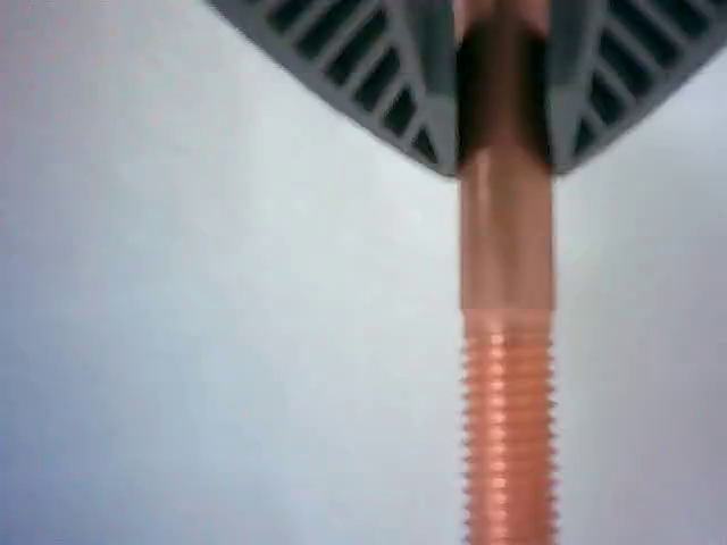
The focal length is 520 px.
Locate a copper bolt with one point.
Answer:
[508, 342]

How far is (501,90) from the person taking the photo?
79mm

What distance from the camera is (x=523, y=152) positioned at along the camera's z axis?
8.0cm
